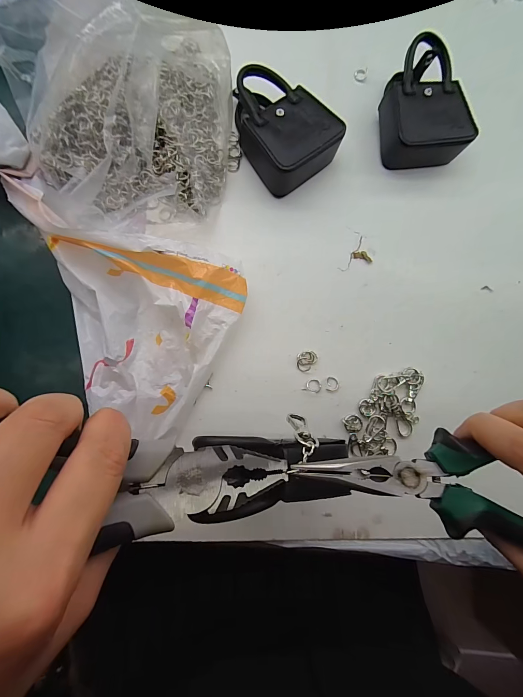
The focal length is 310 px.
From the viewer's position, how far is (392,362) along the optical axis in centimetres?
28.1

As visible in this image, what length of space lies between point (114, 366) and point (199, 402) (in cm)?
7.1

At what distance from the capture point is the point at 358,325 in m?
0.283

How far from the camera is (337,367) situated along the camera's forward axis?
0.911ft

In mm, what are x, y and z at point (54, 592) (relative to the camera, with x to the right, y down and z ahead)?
(-51, 60, 76)

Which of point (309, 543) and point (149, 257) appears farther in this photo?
point (309, 543)

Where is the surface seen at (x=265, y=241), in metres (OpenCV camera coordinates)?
(0.004, -0.098, 0.285)

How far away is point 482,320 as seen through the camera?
0.300 meters

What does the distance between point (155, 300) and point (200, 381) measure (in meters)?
0.072

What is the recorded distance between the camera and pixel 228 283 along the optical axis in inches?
9.86

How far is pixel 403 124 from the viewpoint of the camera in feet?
0.900

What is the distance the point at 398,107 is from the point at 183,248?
0.231 m

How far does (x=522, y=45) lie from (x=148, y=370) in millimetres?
523

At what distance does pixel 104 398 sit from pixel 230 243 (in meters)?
0.165

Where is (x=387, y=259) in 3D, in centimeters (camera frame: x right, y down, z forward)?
(11.8, -8.4, 29.4)

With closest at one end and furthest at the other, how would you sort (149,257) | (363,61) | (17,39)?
(149,257), (17,39), (363,61)

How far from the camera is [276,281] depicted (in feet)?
0.923

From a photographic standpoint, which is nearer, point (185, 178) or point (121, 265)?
point (121, 265)

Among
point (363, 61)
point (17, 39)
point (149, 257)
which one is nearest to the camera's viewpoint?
point (149, 257)

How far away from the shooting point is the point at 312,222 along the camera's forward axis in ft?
0.964

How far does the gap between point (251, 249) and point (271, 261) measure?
2.1 cm

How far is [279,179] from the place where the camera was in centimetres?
28.1
